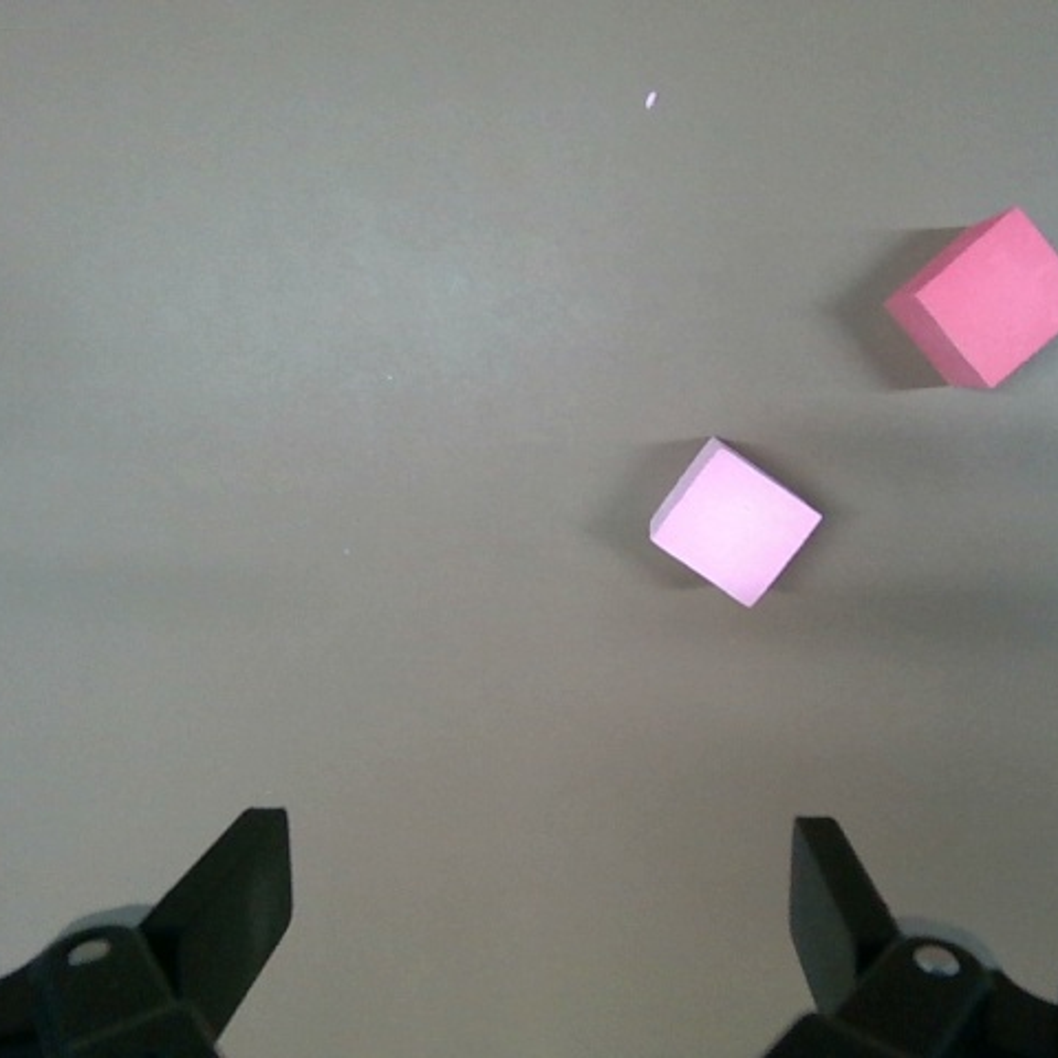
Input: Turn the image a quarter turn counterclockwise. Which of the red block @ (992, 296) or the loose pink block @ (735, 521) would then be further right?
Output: The loose pink block.
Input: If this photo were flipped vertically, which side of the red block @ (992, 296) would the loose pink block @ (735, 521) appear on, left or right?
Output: Left.
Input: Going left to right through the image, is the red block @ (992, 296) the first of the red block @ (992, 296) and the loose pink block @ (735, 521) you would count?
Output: No.
